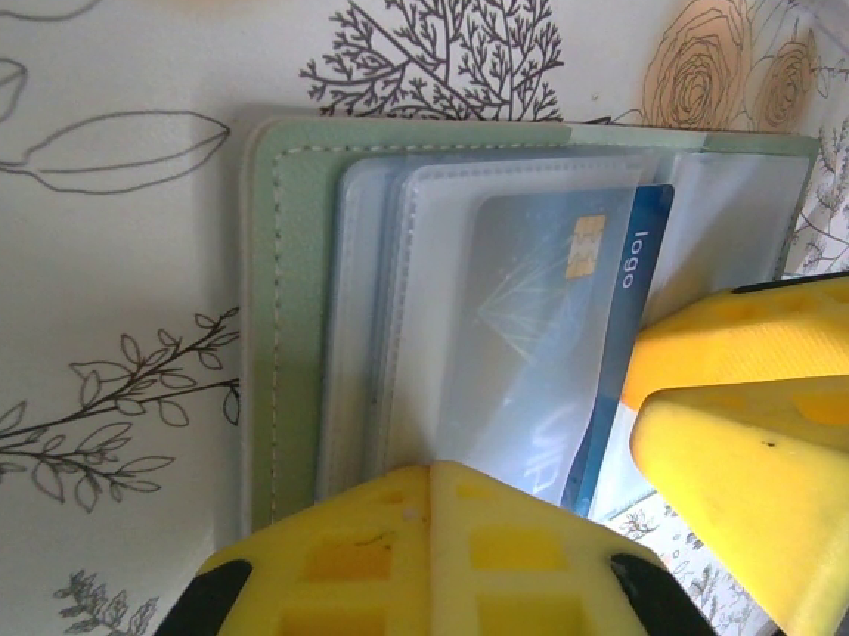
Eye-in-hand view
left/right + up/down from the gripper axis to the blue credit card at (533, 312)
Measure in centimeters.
1.7 cm to the right / 2.5 cm up
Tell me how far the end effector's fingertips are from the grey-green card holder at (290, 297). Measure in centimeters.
4.2 cm
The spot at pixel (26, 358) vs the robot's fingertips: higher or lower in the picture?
higher
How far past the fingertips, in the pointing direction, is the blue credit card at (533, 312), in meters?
0.016 m
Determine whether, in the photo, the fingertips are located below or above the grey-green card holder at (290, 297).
below
